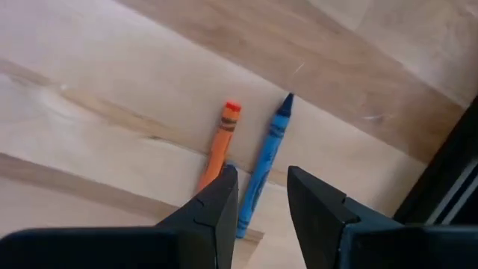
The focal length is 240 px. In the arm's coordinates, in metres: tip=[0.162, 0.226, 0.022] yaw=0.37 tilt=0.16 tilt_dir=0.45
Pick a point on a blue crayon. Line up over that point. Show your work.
Blue crayon: at (263, 166)
Where the gripper would land: (252, 147)
Offset right in the picture ≈ 0.005 m
Offset up in the picture ≈ -0.009 m
Picture right, in the arm's axes = (cos(yaw), sin(yaw)) = (cos(0.37), sin(0.37)) = (0.932, 0.362)
Picture up, in the arm's axes = (-sin(yaw), cos(yaw)) = (-0.362, 0.932)
Move = offset right * picture right + offset up * picture up = 0.005 * (0.932, 0.362) + (-0.009) * (-0.362, 0.932) = (0.008, -0.007) m
Target = tip + move = (0.162, 0.226) + (0.008, -0.007) = (0.170, 0.219) m
Distance to move = sqrt(0.008^2 + (-0.007)^2) = 0.011 m
Lined up before the move (within 0.02 m)? 0.011 < 0.02, so yes
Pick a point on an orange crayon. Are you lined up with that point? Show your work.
Orange crayon: at (220, 146)
Where the gripper would land: (252, 147)
Offset right in the picture ≈ -0.019 m
Offset up in the picture ≈ 0.004 m
Picture right, in the arm's axes = (cos(yaw), sin(yaw)) = (cos(0.37), sin(0.37)) = (0.932, 0.362)
Picture up, in the arm's axes = (-sin(yaw), cos(yaw)) = (-0.362, 0.932)
Move = offset right * picture right + offset up * picture up = -0.019 * (0.932, 0.362) + 0.004 * (-0.362, 0.932) = (-0.019, -0.003) m
Target = tip + move = (0.162, 0.226) + (-0.019, -0.003) = (0.143, 0.223) m
Distance to move = sqrt((-0.019)^2 + (-0.003)^2) = 0.019 m
Lined up (within 0.02 m)? 0.019 < 0.02, so yes
